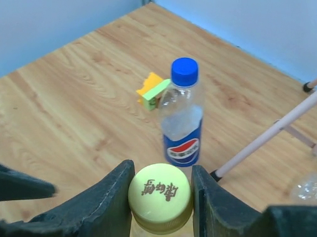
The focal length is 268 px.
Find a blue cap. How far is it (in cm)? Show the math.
Location: (184, 71)
Edges: (185, 57), (185, 86)
Apparent size = 86 - 57 = 29 px
Real size ~ 3.2 cm
Distance = focal length * real size / apparent size = 268 * 3.2 / 29 = 29.6 cm
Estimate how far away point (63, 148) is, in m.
0.50
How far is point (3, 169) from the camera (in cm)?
19.6
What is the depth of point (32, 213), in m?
0.42
